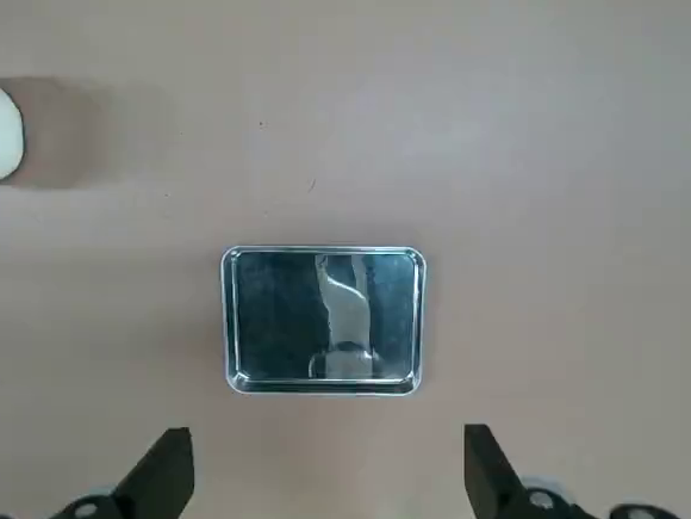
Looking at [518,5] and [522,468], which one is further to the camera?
[522,468]

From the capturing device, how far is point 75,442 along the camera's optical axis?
669 mm

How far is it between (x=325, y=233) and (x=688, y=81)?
49.0cm

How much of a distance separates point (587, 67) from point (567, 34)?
0.156 feet

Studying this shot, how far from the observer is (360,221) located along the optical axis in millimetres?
603

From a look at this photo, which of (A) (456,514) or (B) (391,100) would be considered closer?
(B) (391,100)

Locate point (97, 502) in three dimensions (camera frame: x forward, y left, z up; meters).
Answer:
(0.097, 0.052, -0.051)

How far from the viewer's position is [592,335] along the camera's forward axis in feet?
2.031

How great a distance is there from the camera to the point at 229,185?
60.1 cm

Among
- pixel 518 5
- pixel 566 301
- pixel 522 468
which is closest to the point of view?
pixel 518 5

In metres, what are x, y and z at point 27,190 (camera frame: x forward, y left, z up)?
(0.609, 0.414, 0.090)

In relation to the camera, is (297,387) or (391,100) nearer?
(391,100)

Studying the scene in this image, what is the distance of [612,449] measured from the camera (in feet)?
2.120

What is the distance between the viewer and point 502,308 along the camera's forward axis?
617 millimetres

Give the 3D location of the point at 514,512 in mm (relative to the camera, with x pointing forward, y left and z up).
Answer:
(92, -34, -51)

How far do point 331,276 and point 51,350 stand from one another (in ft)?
1.330

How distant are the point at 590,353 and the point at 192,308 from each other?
550mm

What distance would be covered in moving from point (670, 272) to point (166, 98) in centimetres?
69.5

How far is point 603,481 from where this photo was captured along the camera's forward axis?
0.655m

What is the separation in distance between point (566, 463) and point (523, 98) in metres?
0.513

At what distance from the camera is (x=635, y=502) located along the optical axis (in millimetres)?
681

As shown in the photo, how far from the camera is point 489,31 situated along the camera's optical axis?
0.559 m

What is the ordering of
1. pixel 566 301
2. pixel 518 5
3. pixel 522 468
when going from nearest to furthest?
1. pixel 518 5
2. pixel 566 301
3. pixel 522 468
